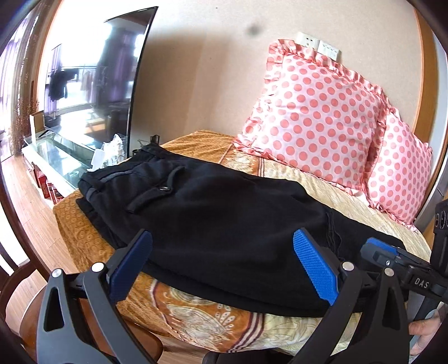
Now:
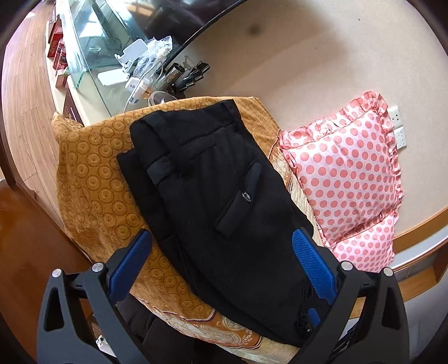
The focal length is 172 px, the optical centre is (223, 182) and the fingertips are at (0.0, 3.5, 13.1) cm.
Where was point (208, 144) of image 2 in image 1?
[122, 173]
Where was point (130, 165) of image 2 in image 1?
[81, 201]
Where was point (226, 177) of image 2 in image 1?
[138, 184]
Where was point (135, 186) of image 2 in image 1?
[85, 209]
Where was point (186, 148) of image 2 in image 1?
[103, 179]
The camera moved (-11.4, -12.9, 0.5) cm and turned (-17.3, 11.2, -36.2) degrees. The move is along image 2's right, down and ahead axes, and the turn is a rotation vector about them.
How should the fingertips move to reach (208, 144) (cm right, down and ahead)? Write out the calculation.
In image 1: (122, 173)
Lens distortion: too large to triangulate
Depth by eye ≈ 16.0 cm
Right of the camera = (x - centre x) × depth / focal length = (208 - 223) × 16.0 / 172 = -1.4 cm
Down from the camera = (y - centre y) × depth / focal length = (144 - 182) × 16.0 / 172 = -3.5 cm
Offset = (right, down, depth) - fingertips = (-1.4, -3.5, 16.0) - (0.0, 3.5, 13.1) = (-1.4, -7.0, 2.9) cm
Is that point where the fingertips would close? no
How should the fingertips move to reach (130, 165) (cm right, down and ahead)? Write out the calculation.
In image 1: (81, 201)
Lens distortion: too large to triangulate
Depth by eye ≈ 11.1 cm
Right of the camera ≈ -6.7 cm
Down from the camera ≈ -1.2 cm
Offset = (right, down, depth) - fingertips = (-6.7, -1.2, 11.1) - (0.0, 3.5, 13.1) = (-6.7, -4.7, -2.0) cm
Is that point where the fingertips would close? no
